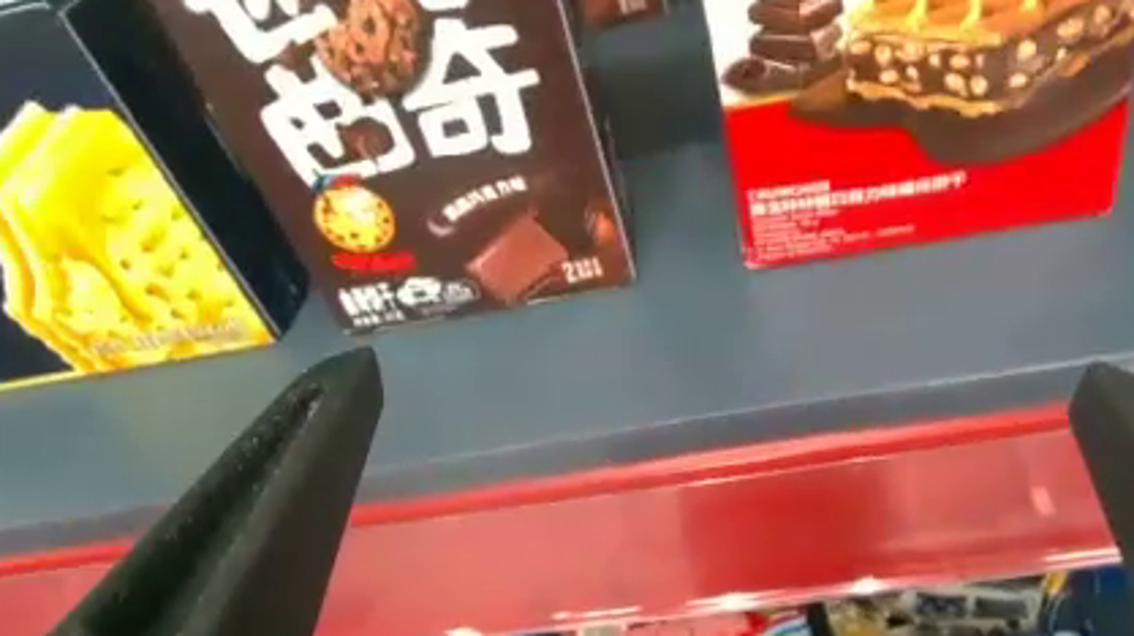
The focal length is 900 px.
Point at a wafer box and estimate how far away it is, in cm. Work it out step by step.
Location: (923, 55)
Opposite edges: (722, 101), (1127, 101)
Apparent span = 1127 − 722 = 405 px
Physical span ≈ 9.9 cm
Depth = focal length × physical span ÷ apparent span = 900 × 9.9 ÷ 405 = 22.0 cm
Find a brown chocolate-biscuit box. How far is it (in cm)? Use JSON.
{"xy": [373, 47], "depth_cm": 21.1}
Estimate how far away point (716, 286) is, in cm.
25.7
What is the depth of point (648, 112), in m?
0.33
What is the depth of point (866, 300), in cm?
24.0
